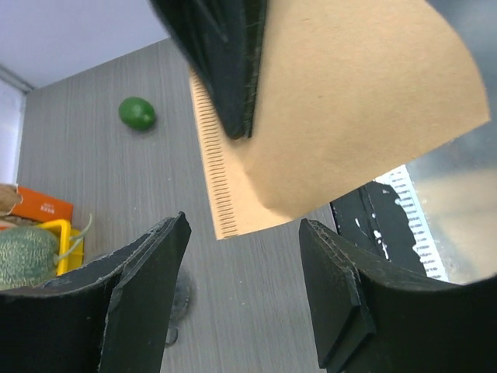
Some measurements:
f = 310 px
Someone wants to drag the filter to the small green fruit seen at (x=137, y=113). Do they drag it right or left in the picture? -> left
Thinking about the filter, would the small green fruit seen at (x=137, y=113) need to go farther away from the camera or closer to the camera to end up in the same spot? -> closer
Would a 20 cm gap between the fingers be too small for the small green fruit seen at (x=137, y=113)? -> no
